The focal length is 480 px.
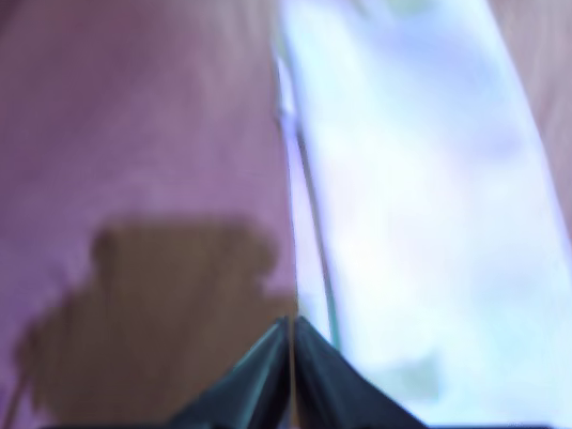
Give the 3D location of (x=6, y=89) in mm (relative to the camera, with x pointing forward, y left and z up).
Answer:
(288, 166, 75)

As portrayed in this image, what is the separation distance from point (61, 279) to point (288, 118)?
5.96 inches

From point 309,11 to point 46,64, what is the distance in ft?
0.532

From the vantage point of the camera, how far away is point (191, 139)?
0.276m

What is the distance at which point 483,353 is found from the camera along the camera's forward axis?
235 mm

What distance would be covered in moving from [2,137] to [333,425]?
0.275 m

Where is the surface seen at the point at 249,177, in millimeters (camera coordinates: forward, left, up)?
(268, 20, 21)

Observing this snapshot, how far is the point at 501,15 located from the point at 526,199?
0.114 metres

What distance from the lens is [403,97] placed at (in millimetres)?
275

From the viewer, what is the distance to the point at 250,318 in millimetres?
245

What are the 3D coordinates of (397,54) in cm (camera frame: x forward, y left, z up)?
(28.5, -6.4, 9.3)

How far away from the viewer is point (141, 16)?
301 mm

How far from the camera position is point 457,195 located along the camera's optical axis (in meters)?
0.258

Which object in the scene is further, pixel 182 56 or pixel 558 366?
pixel 182 56

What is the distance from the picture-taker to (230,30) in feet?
0.973

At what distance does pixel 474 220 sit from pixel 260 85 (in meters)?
0.141

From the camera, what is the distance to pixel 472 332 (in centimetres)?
23.8

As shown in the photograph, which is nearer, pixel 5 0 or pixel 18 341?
pixel 18 341

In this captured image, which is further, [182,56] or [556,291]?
[182,56]

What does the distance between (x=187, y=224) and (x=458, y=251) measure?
14.2cm

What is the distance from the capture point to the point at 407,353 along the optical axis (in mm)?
232
